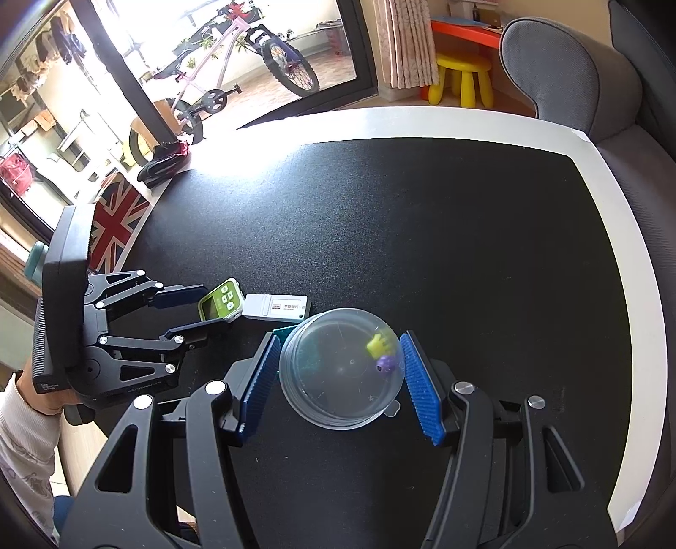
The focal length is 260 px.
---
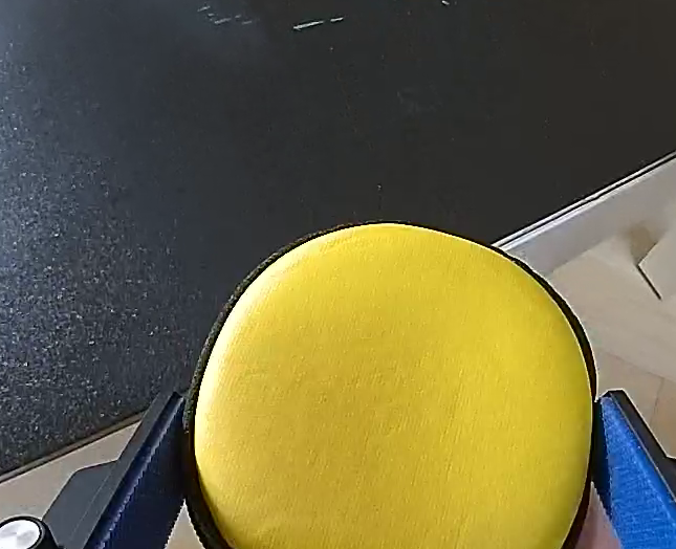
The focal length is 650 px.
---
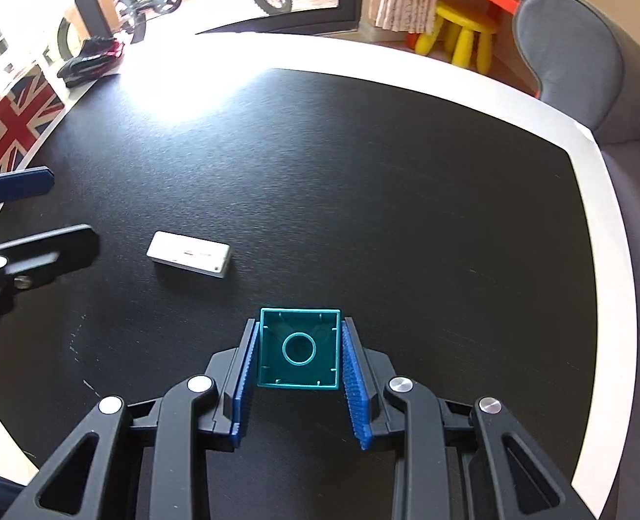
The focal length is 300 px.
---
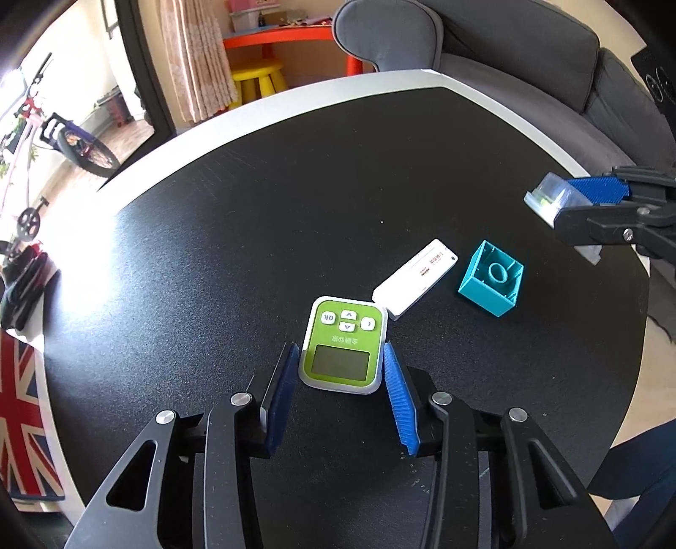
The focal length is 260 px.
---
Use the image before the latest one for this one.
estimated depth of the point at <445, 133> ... 0.235 m.
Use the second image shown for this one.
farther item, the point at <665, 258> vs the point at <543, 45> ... The point at <665, 258>.
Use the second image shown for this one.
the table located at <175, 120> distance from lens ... 0.196 m.
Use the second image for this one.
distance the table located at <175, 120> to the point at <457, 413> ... 0.138 m.
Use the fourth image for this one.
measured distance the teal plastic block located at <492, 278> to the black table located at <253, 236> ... 0.150 m.
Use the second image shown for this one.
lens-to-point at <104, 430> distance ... 0.153 m.
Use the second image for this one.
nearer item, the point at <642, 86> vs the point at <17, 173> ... The point at <17, 173>.
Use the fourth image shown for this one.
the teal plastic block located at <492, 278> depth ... 0.127 m.
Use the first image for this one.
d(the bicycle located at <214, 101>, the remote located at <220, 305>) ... 1.447 m.
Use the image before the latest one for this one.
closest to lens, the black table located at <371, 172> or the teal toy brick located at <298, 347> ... The teal toy brick.
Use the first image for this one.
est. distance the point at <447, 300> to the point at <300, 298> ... 0.110 m.
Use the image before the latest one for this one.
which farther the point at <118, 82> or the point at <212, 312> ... The point at <118, 82>.
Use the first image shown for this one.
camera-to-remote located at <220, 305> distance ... 0.213 m.
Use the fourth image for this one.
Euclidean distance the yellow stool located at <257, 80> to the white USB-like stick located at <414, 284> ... 1.291 m.
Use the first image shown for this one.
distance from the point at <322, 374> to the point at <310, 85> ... 1.714 m.
